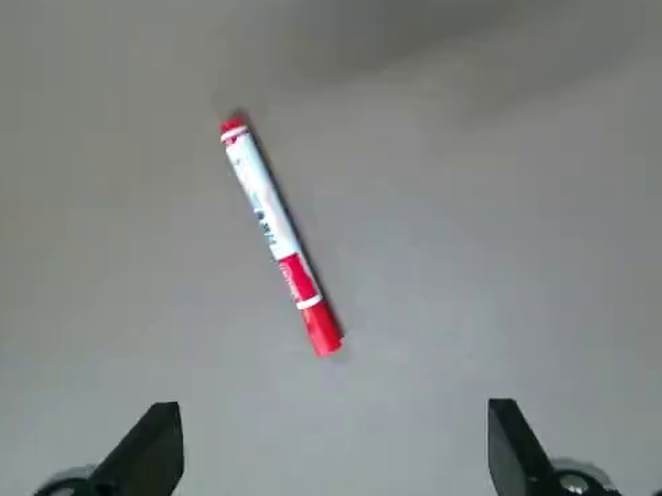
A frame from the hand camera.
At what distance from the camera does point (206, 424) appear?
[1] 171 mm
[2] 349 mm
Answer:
2
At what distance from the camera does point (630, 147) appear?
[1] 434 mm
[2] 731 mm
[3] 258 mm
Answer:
3
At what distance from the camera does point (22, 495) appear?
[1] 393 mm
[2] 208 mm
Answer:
1
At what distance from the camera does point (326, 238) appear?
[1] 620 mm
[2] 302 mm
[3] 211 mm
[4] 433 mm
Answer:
2
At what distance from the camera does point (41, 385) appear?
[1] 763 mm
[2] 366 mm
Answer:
2
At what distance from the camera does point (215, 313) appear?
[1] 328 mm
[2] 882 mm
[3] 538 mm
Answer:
1
